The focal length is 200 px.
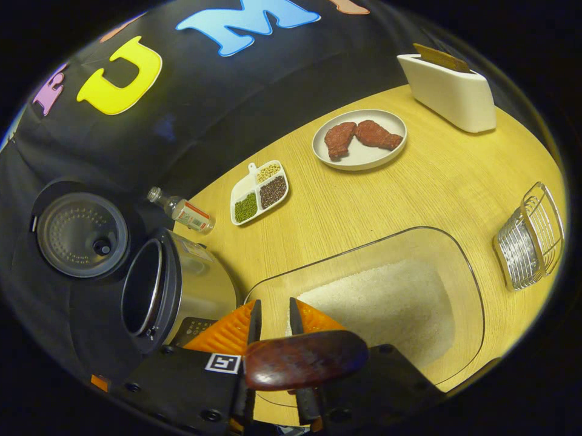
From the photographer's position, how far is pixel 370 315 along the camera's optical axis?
0.19 m

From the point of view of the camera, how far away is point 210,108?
460 mm

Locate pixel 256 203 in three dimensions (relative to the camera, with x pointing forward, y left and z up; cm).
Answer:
(42.4, 7.6, 3.7)

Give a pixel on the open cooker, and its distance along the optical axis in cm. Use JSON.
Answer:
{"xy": [171, 290], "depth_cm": 18.7}

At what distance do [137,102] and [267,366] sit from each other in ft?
2.38

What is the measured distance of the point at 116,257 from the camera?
0.29m

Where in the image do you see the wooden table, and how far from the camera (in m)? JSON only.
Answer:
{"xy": [431, 182], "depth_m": 0.241}

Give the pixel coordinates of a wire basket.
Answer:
(531,235)

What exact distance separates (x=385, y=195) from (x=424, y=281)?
0.527ft

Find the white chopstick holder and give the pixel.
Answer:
(447, 91)

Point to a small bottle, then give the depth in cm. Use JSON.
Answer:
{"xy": [182, 212], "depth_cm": 41.5}

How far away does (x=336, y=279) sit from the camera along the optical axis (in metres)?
0.25

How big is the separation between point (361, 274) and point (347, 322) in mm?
75

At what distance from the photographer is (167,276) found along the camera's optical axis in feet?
0.66

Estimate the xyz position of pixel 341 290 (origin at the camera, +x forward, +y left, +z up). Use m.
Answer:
(0.237, -0.069, -0.109)

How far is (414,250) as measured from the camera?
21.5 centimetres

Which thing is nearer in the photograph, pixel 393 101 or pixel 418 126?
pixel 418 126

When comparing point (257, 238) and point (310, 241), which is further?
point (257, 238)

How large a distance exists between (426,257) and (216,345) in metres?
0.25

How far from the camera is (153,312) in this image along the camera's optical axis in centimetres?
17.0

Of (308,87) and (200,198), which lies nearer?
(308,87)

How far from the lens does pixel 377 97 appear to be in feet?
1.37
